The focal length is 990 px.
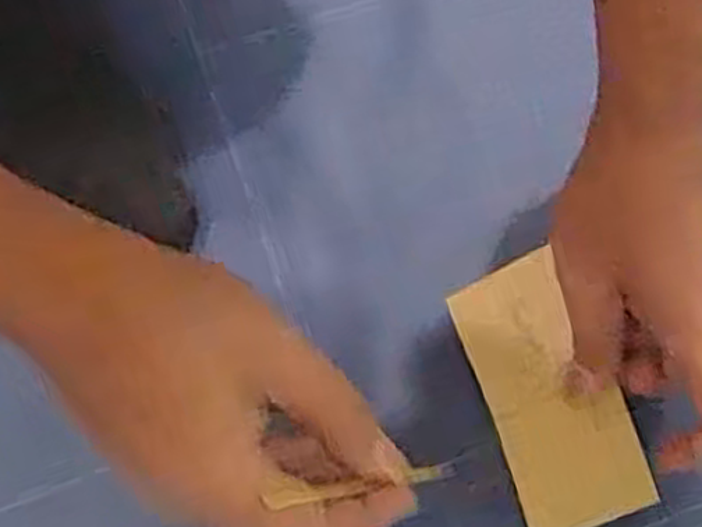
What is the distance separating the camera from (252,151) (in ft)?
1.677

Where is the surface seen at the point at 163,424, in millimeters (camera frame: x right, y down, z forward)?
(-55, 50, 313)

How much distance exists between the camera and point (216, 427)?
1.033ft

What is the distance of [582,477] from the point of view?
39.7cm

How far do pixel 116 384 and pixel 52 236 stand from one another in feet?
0.154

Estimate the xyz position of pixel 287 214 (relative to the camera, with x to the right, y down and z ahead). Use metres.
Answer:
(-0.027, -0.022, 0.500)

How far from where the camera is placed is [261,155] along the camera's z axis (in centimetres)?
51.2

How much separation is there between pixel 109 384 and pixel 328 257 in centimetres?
19.0

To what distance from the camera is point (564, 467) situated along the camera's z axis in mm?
402

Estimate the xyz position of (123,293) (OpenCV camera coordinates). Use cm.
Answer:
(-6.7, 1.1, 32.3)

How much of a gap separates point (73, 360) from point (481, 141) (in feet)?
0.865

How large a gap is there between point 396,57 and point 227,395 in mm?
272

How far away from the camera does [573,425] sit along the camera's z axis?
0.404 metres

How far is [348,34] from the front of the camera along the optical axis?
0.547 meters

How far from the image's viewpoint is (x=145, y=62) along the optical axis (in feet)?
1.727

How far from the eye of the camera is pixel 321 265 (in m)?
0.488

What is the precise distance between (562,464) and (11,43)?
1.046 feet
